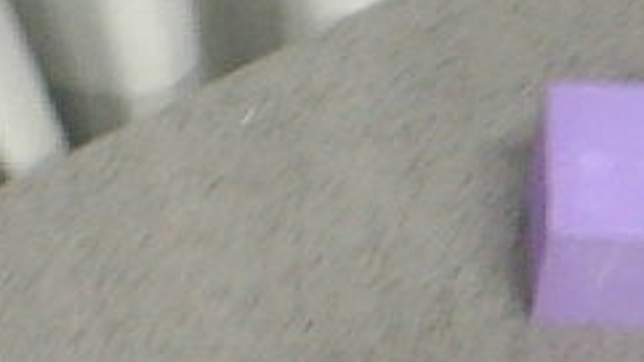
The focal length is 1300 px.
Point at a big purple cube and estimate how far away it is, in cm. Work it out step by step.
Location: (640, 182)
Opposite edges: (641, 83), (641, 326)
Span in pixels = 326 - 83 = 243 px
Actual span ~ 7.9 cm
Depth = focal length * actual span / span in pixels = 1300 * 7.9 / 243 = 42.3 cm
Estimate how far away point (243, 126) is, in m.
0.496
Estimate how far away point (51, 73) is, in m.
0.505
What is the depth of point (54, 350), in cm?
45.2
